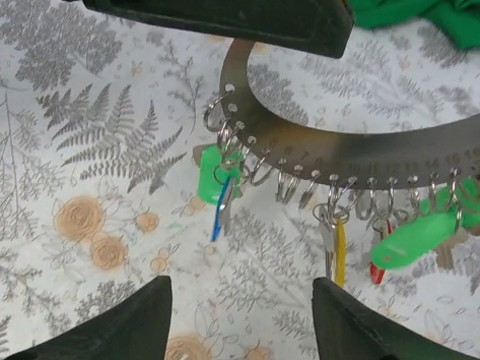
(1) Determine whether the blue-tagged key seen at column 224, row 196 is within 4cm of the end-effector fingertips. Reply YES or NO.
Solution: NO
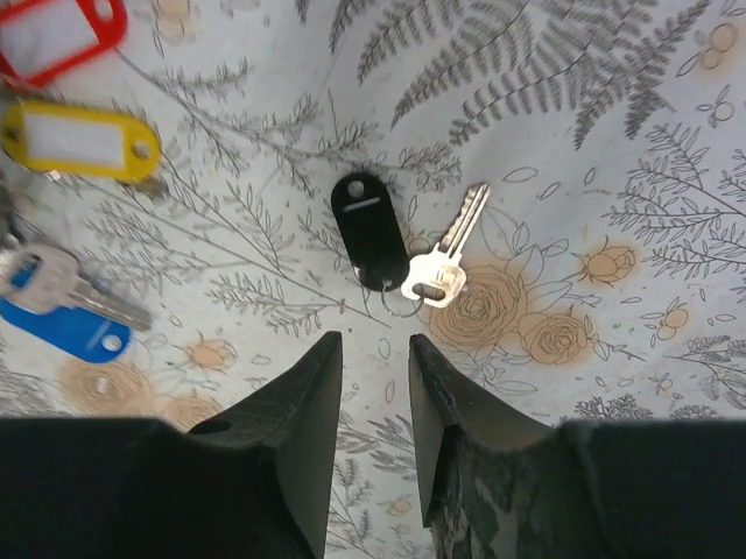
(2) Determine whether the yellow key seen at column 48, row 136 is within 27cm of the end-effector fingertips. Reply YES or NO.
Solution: YES
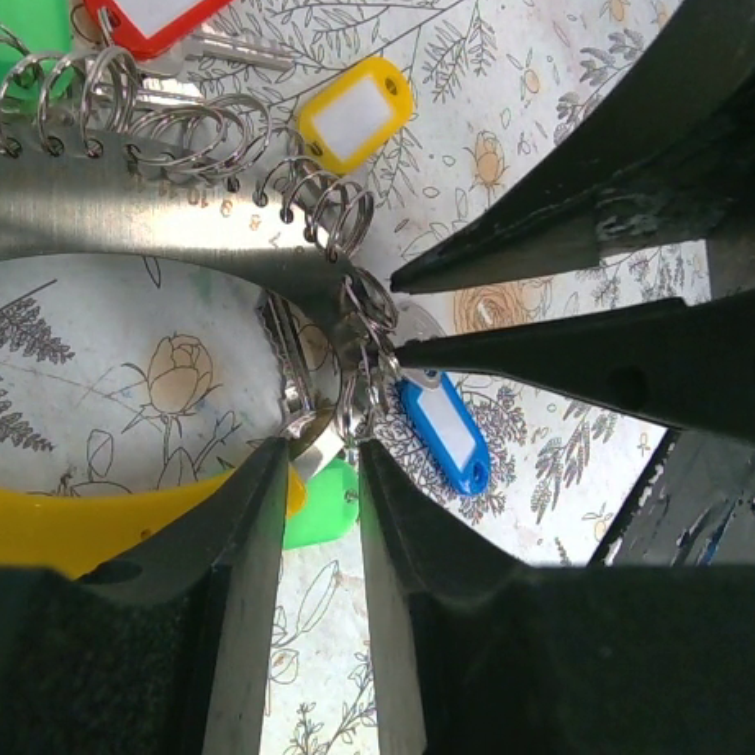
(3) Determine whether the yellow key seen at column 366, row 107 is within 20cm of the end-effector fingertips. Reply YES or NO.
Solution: YES
